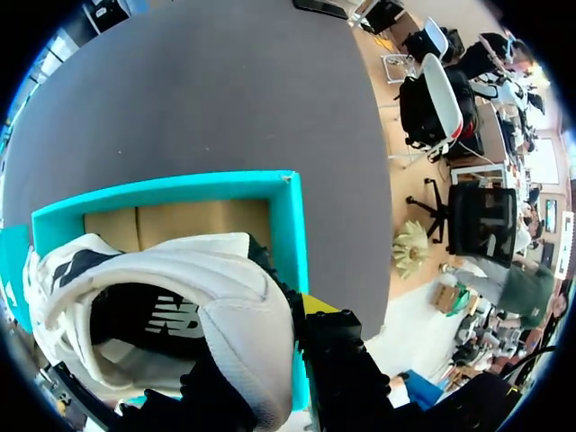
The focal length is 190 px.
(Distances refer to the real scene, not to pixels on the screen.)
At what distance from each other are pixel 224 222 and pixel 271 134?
15.2 cm

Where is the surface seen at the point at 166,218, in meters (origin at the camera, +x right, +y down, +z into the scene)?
(-0.176, -0.003, 0.241)

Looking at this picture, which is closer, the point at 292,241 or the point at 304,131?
the point at 292,241

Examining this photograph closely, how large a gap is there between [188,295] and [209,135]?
0.848ft

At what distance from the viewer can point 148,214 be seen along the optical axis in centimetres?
23.3

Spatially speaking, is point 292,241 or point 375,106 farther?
point 375,106

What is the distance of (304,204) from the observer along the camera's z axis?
0.958 ft

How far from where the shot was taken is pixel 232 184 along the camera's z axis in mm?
147

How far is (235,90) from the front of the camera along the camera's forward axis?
0.839 feet

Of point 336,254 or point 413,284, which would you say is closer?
point 336,254

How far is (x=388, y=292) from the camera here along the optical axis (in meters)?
0.347

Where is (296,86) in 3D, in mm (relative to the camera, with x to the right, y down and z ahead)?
(18, -238, 278)

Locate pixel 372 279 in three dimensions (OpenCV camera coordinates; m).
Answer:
(0.168, 0.115, 0.333)

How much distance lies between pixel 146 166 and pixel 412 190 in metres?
1.613

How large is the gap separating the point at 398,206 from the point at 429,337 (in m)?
1.835

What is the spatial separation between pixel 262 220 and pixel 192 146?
0.523ft

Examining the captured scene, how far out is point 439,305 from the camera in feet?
4.532

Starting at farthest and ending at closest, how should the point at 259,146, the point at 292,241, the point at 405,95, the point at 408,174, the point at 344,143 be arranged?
1. the point at 408,174
2. the point at 405,95
3. the point at 344,143
4. the point at 259,146
5. the point at 292,241

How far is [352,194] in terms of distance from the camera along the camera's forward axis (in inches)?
12.22

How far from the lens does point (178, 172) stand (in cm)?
24.7

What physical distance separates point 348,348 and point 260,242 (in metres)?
0.220

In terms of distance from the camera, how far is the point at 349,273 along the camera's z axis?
0.319 metres

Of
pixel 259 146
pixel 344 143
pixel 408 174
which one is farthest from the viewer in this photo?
pixel 408 174
